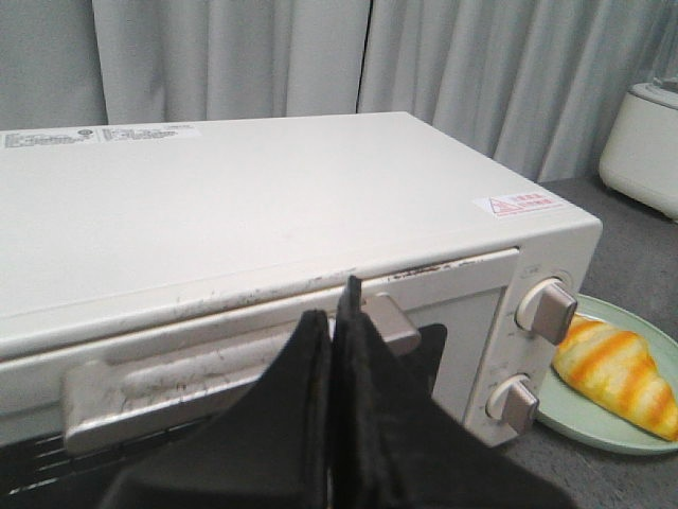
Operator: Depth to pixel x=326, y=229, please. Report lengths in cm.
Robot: 25.5 centimetres
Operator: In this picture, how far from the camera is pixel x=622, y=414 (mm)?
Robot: 431 millimetres
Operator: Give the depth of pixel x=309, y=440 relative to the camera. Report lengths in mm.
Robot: 69 millimetres
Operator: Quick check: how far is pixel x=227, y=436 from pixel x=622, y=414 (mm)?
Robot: 457 millimetres
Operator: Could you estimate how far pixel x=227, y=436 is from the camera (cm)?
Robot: 6.6 centimetres
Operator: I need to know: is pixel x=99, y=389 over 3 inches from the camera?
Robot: yes
